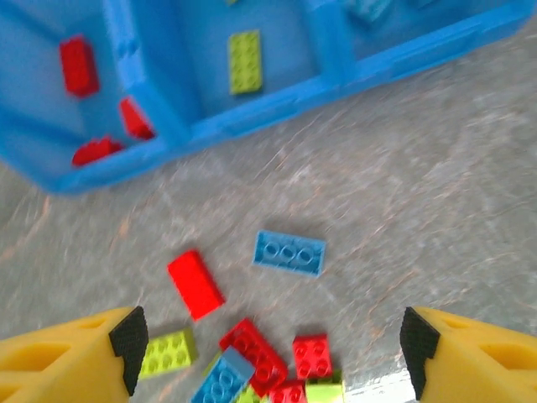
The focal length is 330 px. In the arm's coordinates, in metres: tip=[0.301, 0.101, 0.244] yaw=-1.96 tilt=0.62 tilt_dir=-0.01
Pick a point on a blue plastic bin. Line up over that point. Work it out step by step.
Blue plastic bin: pixel (161, 50)
Going straight down, the gripper lands at: (333, 263)
Error right in the image ≈ -0.144 m
Error up in the image ≈ 0.193 m
Image right, in the arm's axes = (cos(yaw), sin(yaw)) = (cos(-1.96), sin(-1.96)) = (-0.379, -0.925)
Image up, in the arm's axes = (-sin(yaw), cos(yaw)) = (0.925, -0.379)
Move = error right · image right + error up · image up = -0.144 · (-0.379, -0.925) + 0.193 · (0.925, -0.379) = (0.233, 0.060) m
Target = tip + move = (0.301, 0.101) + (0.233, 0.060) = (0.534, 0.161) m
Length of the move = √(0.233² + 0.060²) = 0.241 m
Lined up before the move (within 0.02 m)? 0.241 ≥ 0.02, so no
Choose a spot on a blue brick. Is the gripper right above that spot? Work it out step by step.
Blue brick: pixel (280, 251)
Going straight down, the gripper lands at: (333, 263)
Error right in the image ≈ -0.047 m
Error up in the image ≈ 0.012 m
Image right, in the arm's axes = (cos(yaw), sin(yaw)) = (cos(-1.96), sin(-1.96)) = (-0.379, -0.925)
Image up, in the arm's axes = (-sin(yaw), cos(yaw)) = (0.925, -0.379)
Move = error right · image right + error up · image up = -0.047 · (-0.379, -0.925) + 0.012 · (0.925, -0.379) = (0.029, 0.039) m
Target = tip + move = (0.301, 0.101) + (0.029, 0.039) = (0.330, 0.140) m
Length of the move = √(0.029² + 0.039²) = 0.049 m
Lined up (within 0.02 m)? 0.049 ≥ 0.02, so no
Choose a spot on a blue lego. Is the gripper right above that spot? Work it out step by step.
Blue lego: pixel (230, 374)
Going straight down, the gripper lands at: (333, 263)
Error right in the image ≈ -0.086 m
Error up in the image ≈ -0.093 m
Image right, in the arm's axes = (cos(yaw), sin(yaw)) = (cos(-1.96), sin(-1.96)) = (-0.379, -0.925)
Image up, in the arm's axes = (-sin(yaw), cos(yaw)) = (0.925, -0.379)
Move = error right · image right + error up · image up = -0.086 · (-0.379, -0.925) + (-0.093) · (0.925, -0.379) = (-0.053, 0.115) m
Target = tip + move = (0.301, 0.101) + (-0.053, 0.115) = (0.248, 0.216) m
Length of the move = √((-0.053)² + 0.115²) = 0.127 m
Lined up (within 0.02 m)? 0.127 ≥ 0.02, so no
